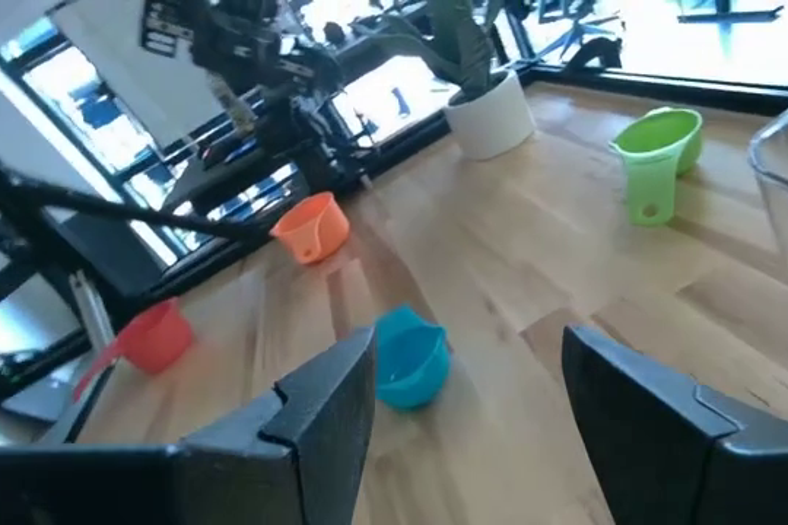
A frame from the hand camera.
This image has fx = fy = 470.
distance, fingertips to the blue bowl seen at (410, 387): 18.8 cm
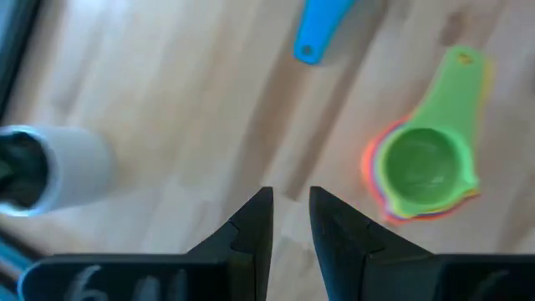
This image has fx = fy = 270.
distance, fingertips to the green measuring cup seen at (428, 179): 17.0 cm
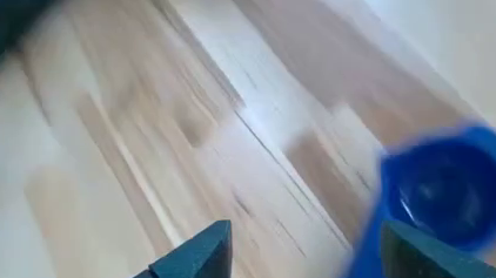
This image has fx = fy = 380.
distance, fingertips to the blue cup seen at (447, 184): 9.8 cm
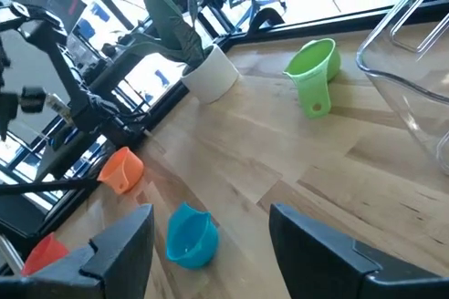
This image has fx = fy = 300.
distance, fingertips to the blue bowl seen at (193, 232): 23.1 cm
